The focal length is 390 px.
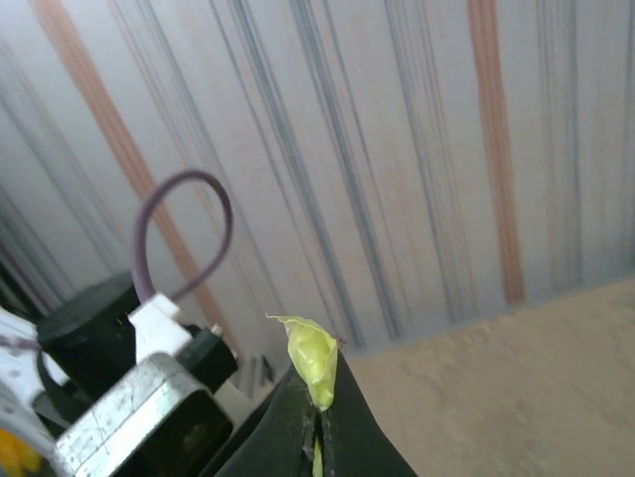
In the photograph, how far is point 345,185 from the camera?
1.975 feet

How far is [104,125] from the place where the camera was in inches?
21.45

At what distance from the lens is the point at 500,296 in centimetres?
70.6

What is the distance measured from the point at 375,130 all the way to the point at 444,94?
0.351 feet

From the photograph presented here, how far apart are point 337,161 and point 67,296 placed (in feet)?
1.67

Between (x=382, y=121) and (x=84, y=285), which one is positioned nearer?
(x=382, y=121)

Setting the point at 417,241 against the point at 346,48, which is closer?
the point at 346,48

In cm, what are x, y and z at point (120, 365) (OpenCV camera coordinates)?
(-9.5, 6.3, 19.0)

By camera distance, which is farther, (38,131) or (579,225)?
(579,225)

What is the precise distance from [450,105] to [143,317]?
532mm

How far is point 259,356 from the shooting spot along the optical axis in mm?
733

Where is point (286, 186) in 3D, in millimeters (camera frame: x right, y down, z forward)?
(-44, -76, 597)

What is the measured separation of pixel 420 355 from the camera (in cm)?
61.4

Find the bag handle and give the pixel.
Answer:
(314, 360)

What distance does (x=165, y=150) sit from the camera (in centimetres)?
56.4

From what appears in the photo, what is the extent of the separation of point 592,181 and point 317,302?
0.49 m

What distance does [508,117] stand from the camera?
57.0 cm

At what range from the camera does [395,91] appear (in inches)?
21.51
